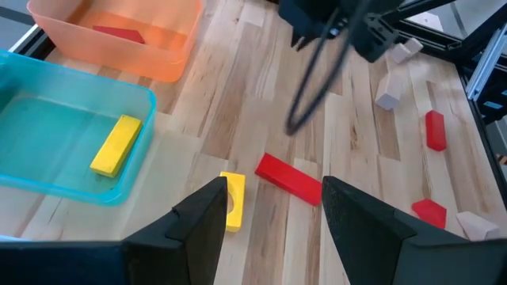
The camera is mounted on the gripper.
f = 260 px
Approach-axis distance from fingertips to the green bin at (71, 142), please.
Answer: Looks like 18.3 centimetres.
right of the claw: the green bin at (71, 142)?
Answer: no
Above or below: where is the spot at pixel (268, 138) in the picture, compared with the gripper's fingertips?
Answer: The spot at pixel (268, 138) appears above the gripper's fingertips in the picture.
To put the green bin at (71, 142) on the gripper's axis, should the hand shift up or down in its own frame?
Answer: Shift down.
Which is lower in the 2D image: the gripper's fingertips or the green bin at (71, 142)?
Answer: In the 2D image, the gripper's fingertips appear lower than the green bin at (71, 142).
